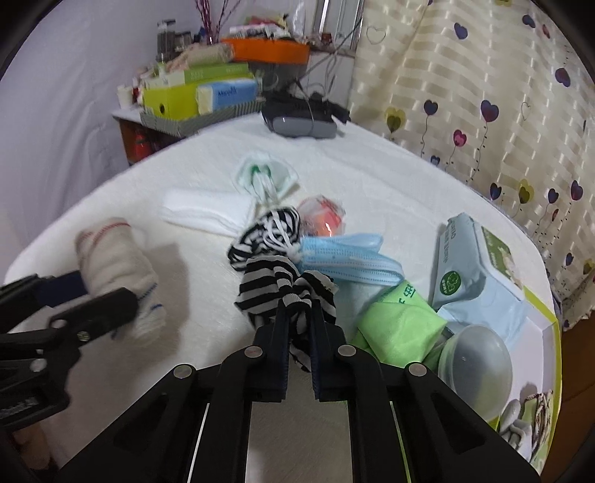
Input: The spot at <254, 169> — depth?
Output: I'd say 21.7 cm.
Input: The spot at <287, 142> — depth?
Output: I'd say 36.9 cm.
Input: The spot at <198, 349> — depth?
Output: I'd say 14.1 cm.
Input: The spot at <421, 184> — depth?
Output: I'd say 34.6 cm.
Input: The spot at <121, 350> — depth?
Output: I'd say 12.3 cm.
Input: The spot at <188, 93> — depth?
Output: I'd say 38.3 cm.
